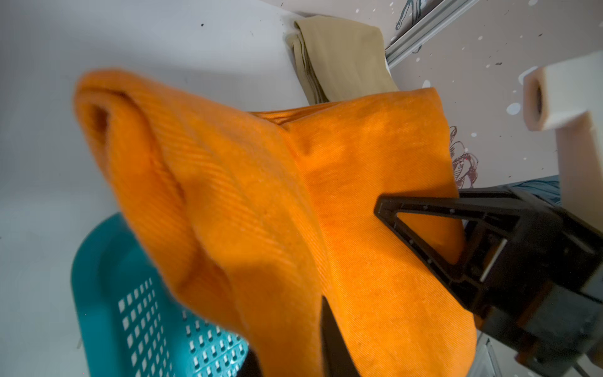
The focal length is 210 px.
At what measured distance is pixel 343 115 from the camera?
15.7 cm

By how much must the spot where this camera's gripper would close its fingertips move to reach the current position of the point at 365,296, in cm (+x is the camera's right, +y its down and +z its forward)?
(4.6, 2.2, 5.0)

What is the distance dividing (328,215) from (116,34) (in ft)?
1.046

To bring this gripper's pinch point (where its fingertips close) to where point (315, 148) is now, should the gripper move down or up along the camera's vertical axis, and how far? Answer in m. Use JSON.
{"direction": "up", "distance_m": 0.074}

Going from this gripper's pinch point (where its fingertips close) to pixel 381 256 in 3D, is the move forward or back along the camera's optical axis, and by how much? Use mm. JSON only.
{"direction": "forward", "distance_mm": 52}

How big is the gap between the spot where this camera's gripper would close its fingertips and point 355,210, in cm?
7.6

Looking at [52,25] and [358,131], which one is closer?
[358,131]

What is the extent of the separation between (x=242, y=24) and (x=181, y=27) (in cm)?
10.3

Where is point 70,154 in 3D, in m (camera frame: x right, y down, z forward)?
(-0.221, -0.027, 0.204)

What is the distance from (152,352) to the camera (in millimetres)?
165

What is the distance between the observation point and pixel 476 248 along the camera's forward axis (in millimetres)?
108

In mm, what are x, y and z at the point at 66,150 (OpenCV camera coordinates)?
(-224, -31, 203)

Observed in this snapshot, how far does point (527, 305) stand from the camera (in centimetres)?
9.1

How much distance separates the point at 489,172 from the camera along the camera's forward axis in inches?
20.63

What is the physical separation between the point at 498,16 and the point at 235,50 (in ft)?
1.921

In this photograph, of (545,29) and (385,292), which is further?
(545,29)

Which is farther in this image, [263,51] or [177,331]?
[263,51]

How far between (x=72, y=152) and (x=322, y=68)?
363 millimetres

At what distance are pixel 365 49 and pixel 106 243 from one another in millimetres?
542

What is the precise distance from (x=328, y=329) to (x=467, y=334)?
4.98 inches

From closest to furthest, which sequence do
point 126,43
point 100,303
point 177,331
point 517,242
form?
point 517,242
point 100,303
point 177,331
point 126,43

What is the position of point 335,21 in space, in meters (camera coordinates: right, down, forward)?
(0.074, -0.312, 0.430)

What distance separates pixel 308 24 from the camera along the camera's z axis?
1.267 ft

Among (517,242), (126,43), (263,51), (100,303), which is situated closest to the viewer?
(517,242)

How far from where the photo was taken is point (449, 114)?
571 millimetres

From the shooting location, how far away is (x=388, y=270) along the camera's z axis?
0.147m

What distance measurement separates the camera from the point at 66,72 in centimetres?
21.7
